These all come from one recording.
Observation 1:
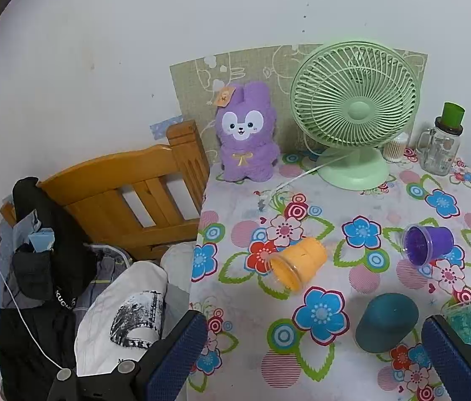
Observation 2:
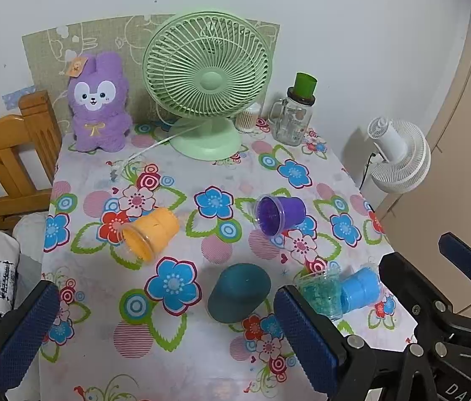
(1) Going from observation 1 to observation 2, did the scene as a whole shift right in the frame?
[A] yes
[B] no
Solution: B
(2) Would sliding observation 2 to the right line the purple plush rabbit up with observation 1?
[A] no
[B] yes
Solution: B
